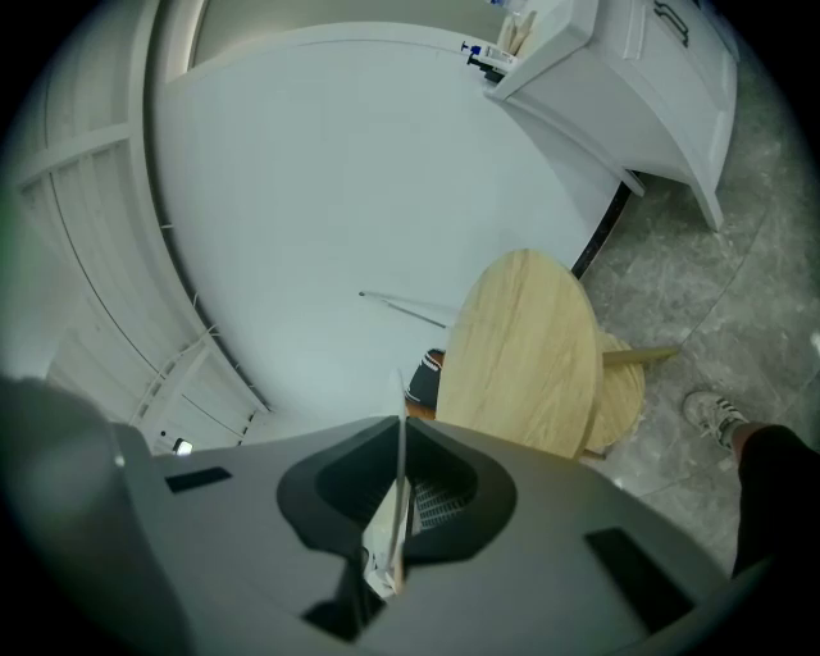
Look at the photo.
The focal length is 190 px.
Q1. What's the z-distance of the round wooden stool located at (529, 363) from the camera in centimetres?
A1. around 26.4 cm

